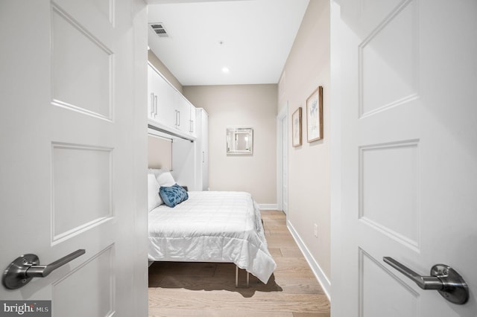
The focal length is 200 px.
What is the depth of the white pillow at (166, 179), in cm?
303.7
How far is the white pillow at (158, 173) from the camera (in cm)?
306.0
